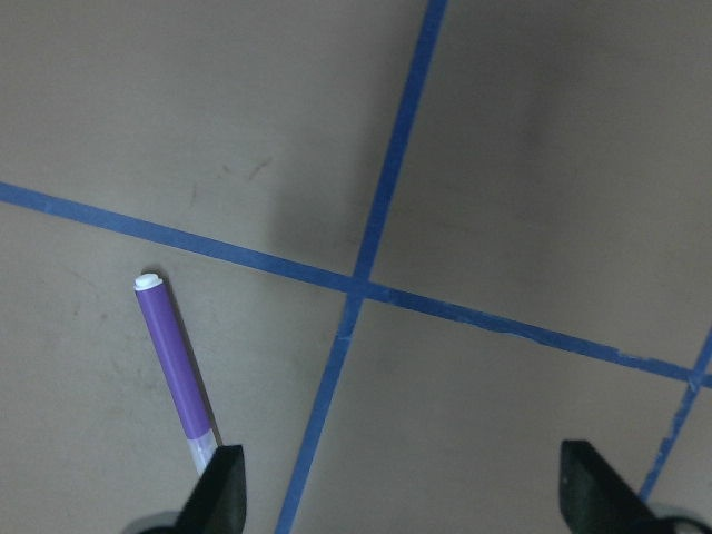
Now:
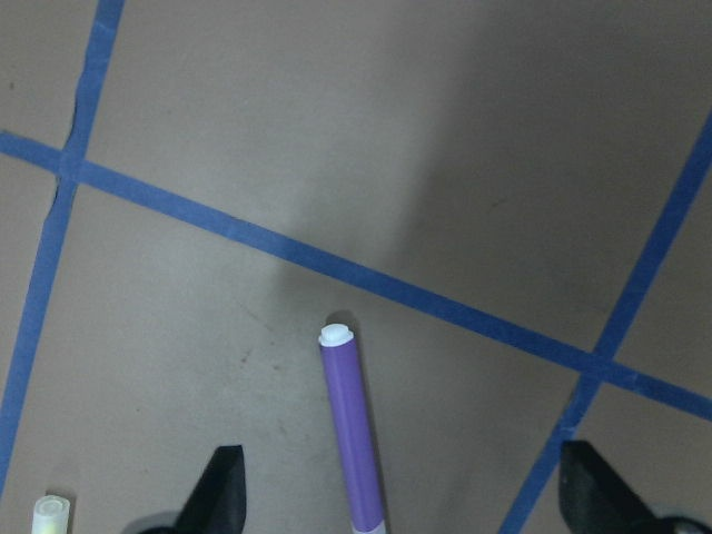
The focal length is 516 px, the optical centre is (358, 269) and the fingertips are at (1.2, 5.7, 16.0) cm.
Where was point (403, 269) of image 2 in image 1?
[196, 226]
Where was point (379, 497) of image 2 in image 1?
[205, 410]
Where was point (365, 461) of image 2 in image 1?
[185, 381]
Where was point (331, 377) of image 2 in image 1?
[148, 314]
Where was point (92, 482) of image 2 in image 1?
out of view
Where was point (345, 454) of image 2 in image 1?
[169, 376]
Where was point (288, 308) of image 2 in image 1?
[106, 266]
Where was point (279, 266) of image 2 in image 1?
[94, 232]
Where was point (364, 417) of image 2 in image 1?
[180, 346]
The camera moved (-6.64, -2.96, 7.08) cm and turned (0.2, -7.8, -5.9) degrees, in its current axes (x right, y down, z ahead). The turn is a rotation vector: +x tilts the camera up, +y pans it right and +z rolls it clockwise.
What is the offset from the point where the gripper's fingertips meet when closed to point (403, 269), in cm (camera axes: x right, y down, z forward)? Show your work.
Match in image 1: (196, 226)
Lens distortion: small
With the camera's turn undone = (196, 226) rotated by (-0.2, 7.8, 5.9) degrees = (275, 217)
Disparity in x = 275 - 403 = -128 px
Pixels from centre = 275 - 358 = -83 px
Depth = (focal length · move right - pixels from centre · move ahead) / disparity = (516 · (-6.64) - (-83) · 7.08) / (-128) = (-3426.24 - (-587.64)) / (-128) = -2838.6 / (-128) = 22.2 cm
Right of the camera = (x - centre x) · depth / focal length = (403 - 358) · 22.2 / 516 = 1.9 cm
Down from the camera = (y - centre y) · depth / focal length = (269 - 269) · 22.2 / 516 = 0.0 cm
From the fingertips = (right, down, depth) - fingertips = (1.9, 0.0, 22.2) - (1.2, 5.7, 16.0) = (0.7, -5.7, 6.2) cm
Would closing now pinch that exact spot? no
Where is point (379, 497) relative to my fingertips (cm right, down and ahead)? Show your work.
Match in image 1: (205, 410)
Lens distortion: small
With the camera's turn undone = (205, 410) rotated by (-0.2, 7.8, 5.9) degrees = (266, 395)
Disparity in x = 266 - 379 = -113 px
Pixels from centre = 266 - 358 = -92 px
Depth = (focal length · move right - pixels from centre · move ahead) / disparity = (516 · (-6.64) - (-92) · 7.08) / (-113) = (-3426.24 - (-651.36)) / (-113) = -2774.88 / (-113) = 24.6 cm
Right of the camera = (x - centre x) · depth / focal length = (379 - 358) · 24.6 / 516 = 1.0 cm
Down from the camera = (y - centre y) · depth / focal length = (497 - 269) · 24.6 / 516 = 10.9 cm
From the fingertips = (right, down, depth) - fingertips = (1.0, 10.9, 24.6) - (1.2, 5.7, 16.0) = (-0.2, 5.2, 8.6) cm
Would closing now pinch that exact spot? no
